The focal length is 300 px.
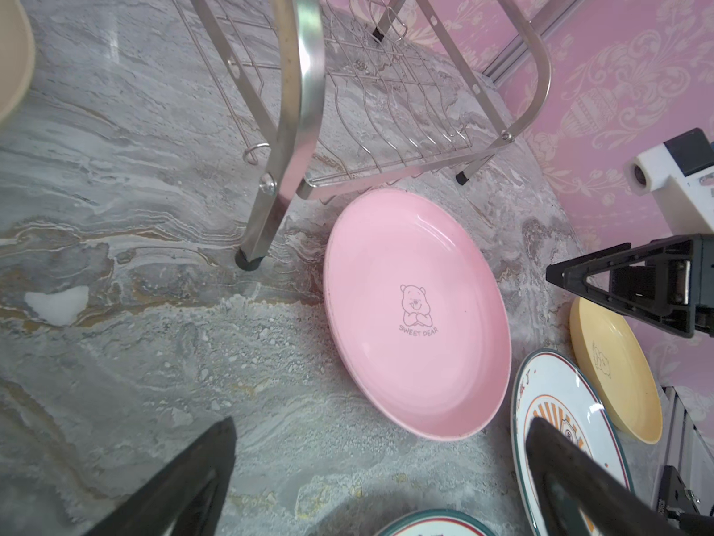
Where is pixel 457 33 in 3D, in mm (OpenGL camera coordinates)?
(195, 422, -558)

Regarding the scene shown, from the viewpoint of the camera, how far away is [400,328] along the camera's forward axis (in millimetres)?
257

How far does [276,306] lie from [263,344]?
0.97 inches

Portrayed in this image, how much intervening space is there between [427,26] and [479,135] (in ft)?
0.669

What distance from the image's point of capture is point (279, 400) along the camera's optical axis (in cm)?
18.8

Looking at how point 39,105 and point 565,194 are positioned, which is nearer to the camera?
point 39,105

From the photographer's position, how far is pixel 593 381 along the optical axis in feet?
1.152

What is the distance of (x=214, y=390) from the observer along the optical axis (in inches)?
6.85

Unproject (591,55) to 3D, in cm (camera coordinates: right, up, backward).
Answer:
(46.9, 39.6, -55.5)

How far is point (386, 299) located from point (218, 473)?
7.28 inches

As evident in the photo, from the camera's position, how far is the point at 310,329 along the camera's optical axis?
8.50 inches

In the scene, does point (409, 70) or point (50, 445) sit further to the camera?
point (409, 70)

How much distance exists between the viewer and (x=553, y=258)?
476 millimetres

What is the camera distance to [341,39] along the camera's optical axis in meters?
0.380

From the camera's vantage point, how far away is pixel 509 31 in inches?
23.82

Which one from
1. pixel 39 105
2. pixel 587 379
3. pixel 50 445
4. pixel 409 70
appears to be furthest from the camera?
pixel 409 70

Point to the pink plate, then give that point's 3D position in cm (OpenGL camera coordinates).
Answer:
[414, 315], at (5.4, -4.0, -27.1)

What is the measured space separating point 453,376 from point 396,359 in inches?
2.54
